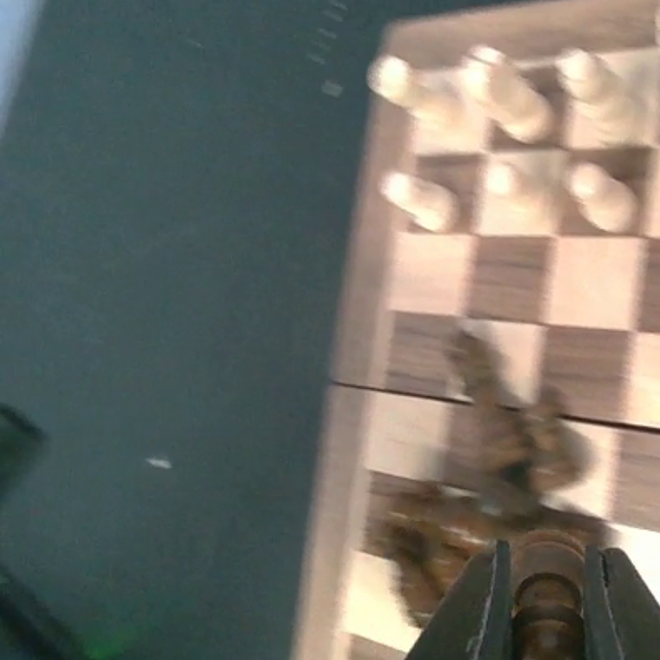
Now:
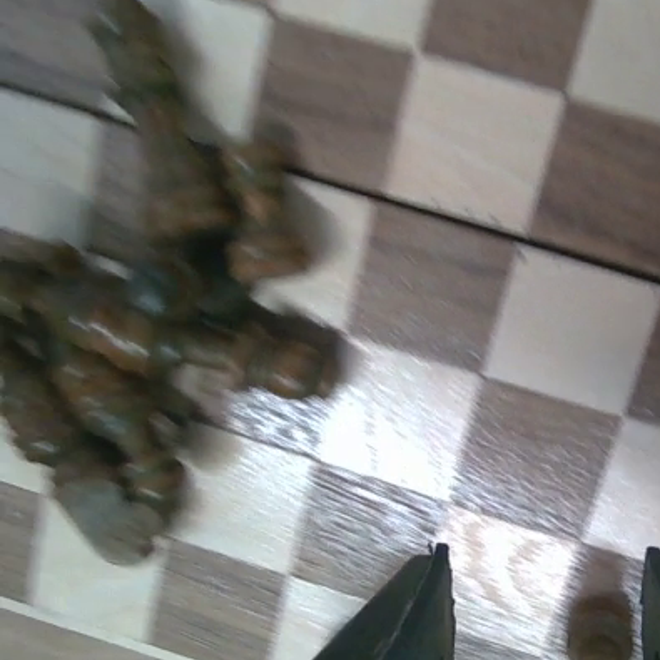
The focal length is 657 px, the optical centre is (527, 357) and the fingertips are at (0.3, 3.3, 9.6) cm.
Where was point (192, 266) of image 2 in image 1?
[513, 484]
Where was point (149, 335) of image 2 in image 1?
[490, 532]
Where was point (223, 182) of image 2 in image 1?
[522, 431]
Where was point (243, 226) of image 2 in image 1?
[536, 456]
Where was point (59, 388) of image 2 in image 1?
[430, 573]
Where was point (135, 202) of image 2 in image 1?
[473, 450]
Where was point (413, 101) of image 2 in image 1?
[635, 362]
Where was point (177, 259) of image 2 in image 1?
[504, 481]
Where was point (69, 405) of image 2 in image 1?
[437, 585]
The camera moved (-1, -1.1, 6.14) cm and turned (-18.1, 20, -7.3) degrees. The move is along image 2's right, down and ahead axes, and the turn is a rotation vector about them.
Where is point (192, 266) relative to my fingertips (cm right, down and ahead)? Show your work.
Match in image 1: (513, 484)
Lens distortion: small
Without the rotation = (513, 484) rotated by (18.1, -20, 7.3) degrees = (268, 256)
Parallax in x = 268 − 192 = 76 px
Pixels from centre = 268 − 527 = -259 px
Depth = (focal length × move right − pixels from centre × move ahead) ÷ parallax = (657 × (-1) − (-259) × 6.14) ÷ 76 = (-657 − (-1590.26)) ÷ 76 = 933.26 ÷ 76 = 12.3 cm
Right of the camera = (x − centre x) × depth ÷ focal length = (192 − 527) × 12.3 ÷ 657 = -6.3 cm
Down from the camera = (y − centre y) × depth ÷ focal length = (266 − 357) × 12.3 ÷ 657 = -1.7 cm
From the fingertips = (right, down, depth) − fingertips = (-6.3, -1.7, 12.3) − (0.3, 3.3, 9.6) = (-6.6, -5.0, 2.7) cm
Between the fingers? no
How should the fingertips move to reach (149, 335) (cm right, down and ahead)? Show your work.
Match in image 1: (490, 532)
Lens distortion: small
Without the rotation = (490, 532) rotated by (18.1, -20, 7.3) degrees = (239, 303)
Parallax in x = 239 − 149 = 90 px
Pixels from centre = 239 − 527 = -288 px
Depth = (focal length × move right − pixels from centre × move ahead) ÷ parallax = (657 × (-1) − (-288) × 6.14) ÷ 90 = (-657 − (-1768.32)) ÷ 90 = 1111.32 ÷ 90 = 12.3 cm
Right of the camera = (x − centre x) × depth ÷ focal length = (149 − 527) × 12.3 ÷ 657 = -7.1 cm
Down from the camera = (y − centre y) × depth ÷ focal length = (335 − 357) × 12.3 ÷ 657 = -0.4 cm
From the fingertips = (right, down, depth) − fingertips = (-7.1, -0.4, 12.3) − (0.3, 3.3, 9.6) = (-7.4, -3.7, 2.7) cm
Between the fingers? no
